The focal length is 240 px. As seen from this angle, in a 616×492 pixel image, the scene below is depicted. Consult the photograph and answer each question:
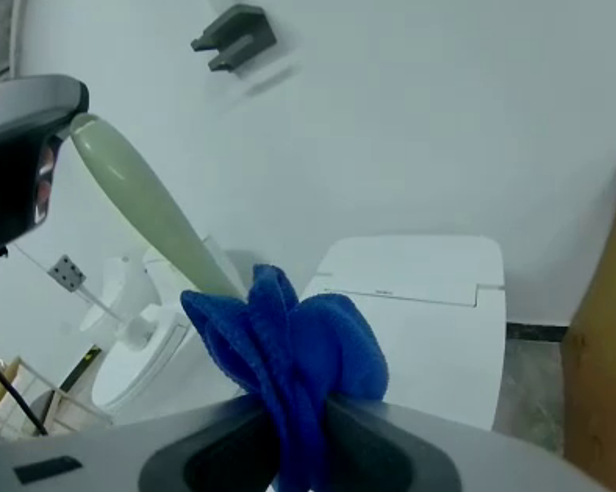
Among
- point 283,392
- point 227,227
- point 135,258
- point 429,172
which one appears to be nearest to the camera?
point 283,392

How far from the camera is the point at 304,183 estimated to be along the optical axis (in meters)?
0.681

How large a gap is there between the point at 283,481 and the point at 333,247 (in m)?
0.541

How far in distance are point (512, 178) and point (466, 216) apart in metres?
0.136

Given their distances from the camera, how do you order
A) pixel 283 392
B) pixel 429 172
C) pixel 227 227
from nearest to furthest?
pixel 283 392 → pixel 429 172 → pixel 227 227

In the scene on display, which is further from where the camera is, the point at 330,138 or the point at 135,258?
the point at 135,258

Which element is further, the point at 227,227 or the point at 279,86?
the point at 227,227

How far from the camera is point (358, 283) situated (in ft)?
1.545

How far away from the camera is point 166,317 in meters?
0.713

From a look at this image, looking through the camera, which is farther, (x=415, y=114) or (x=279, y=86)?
(x=279, y=86)

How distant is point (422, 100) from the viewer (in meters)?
0.430

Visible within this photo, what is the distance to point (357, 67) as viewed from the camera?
0.448m

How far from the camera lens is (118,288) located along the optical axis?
1347mm

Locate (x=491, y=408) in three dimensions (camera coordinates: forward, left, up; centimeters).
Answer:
(20.9, -23.6, -19.6)

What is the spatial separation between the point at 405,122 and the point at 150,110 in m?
0.867

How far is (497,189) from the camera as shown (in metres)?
0.446

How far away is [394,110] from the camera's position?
0.467 metres

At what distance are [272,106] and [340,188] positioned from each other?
276 millimetres

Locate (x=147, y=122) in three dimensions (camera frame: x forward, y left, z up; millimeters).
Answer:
(794, 617, 504)

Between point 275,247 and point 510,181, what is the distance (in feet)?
2.457

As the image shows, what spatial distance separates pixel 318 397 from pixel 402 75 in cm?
56.0

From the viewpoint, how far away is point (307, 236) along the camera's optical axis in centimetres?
79.5

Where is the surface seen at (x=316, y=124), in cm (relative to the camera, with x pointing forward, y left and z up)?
(56.5, -2.1, 30.2)
